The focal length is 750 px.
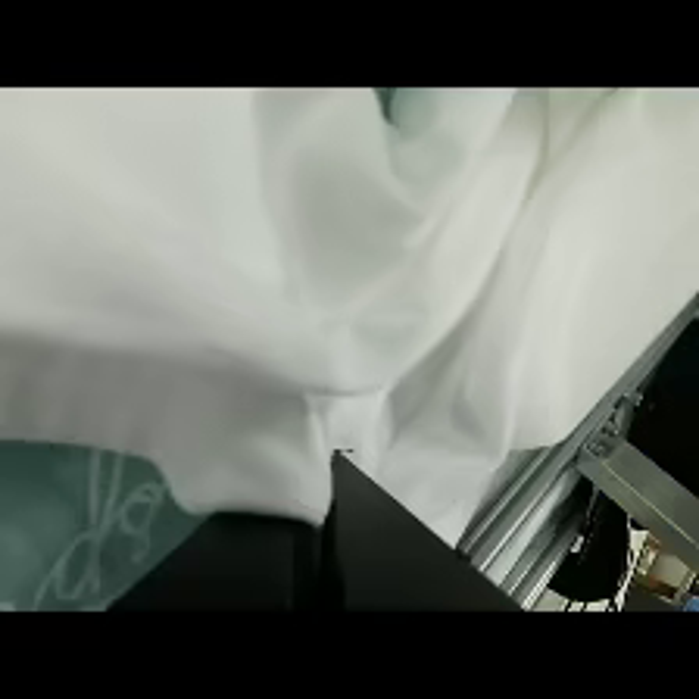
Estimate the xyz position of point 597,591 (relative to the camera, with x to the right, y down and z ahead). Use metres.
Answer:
(0.184, 0.156, 0.507)

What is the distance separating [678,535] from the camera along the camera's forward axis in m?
0.376

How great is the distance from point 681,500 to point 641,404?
2.97 inches

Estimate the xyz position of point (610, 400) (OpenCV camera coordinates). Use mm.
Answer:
(160, 22, 421)

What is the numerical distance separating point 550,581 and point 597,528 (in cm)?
5.2

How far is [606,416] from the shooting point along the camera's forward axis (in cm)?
42.1

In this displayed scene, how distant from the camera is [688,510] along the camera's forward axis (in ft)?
1.274

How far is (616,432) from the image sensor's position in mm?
428

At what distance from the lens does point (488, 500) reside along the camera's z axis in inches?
14.48

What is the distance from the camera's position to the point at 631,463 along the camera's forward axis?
1.351 ft

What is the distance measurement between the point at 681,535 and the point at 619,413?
8.2 cm

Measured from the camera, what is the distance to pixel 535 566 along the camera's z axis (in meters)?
0.490

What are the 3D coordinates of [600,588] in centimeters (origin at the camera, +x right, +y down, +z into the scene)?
(18.6, 15.3, 50.6)

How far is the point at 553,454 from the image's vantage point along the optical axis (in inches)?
15.79

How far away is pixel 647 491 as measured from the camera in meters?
0.395
